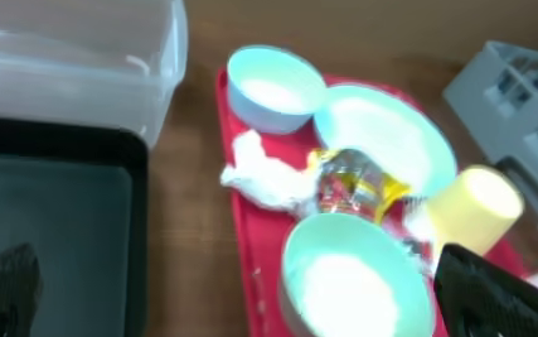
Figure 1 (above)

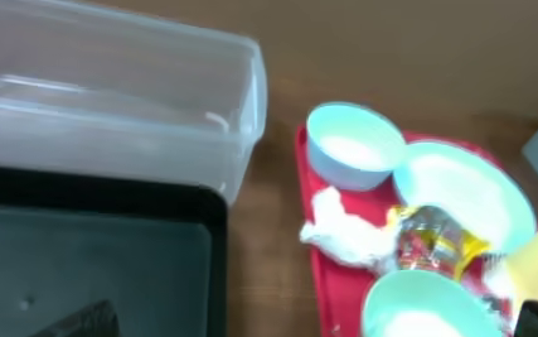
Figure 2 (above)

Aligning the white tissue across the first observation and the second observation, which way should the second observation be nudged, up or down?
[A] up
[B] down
A
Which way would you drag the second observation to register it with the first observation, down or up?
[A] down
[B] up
B
